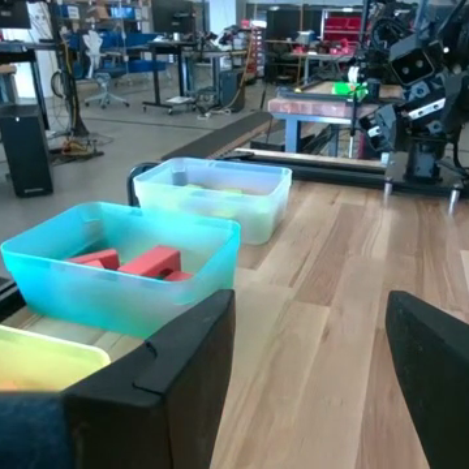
1. Relative to the gripper, how far over to the left or right is the teal bin located at (125, 304)? In inches, please. Leave out the unit. Count right as positive.
-5.3
2. What is the projected distance from the fingertips to the red block located at (156, 262) along the approach direction? In inches, please. Leave out the unit.
11.1
3. Where's the red block located at (156, 262) relative to the claw, left or right?
left
